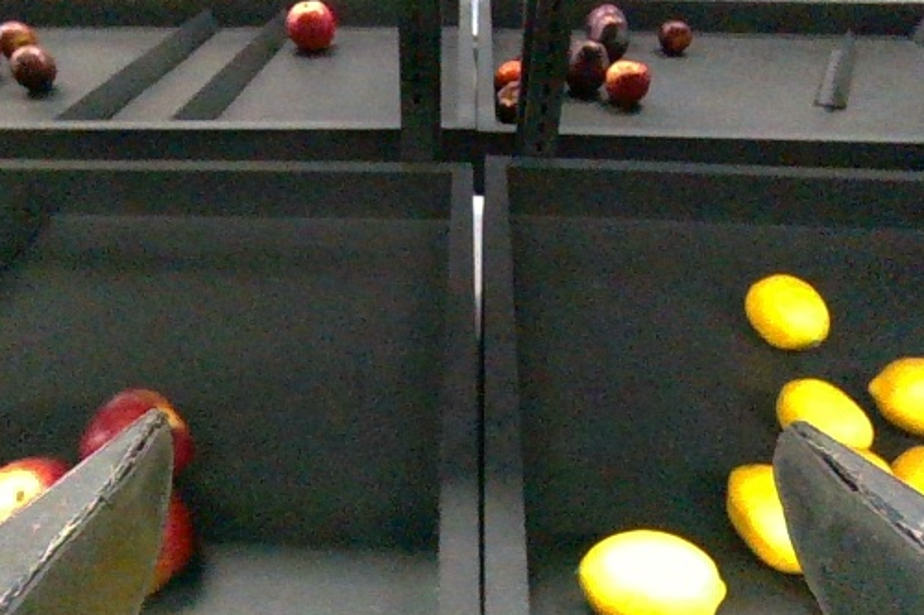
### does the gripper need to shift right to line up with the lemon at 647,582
Yes.

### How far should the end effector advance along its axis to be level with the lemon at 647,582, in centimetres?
22.1

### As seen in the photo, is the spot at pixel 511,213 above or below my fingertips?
Above.

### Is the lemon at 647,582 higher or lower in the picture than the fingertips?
Lower.

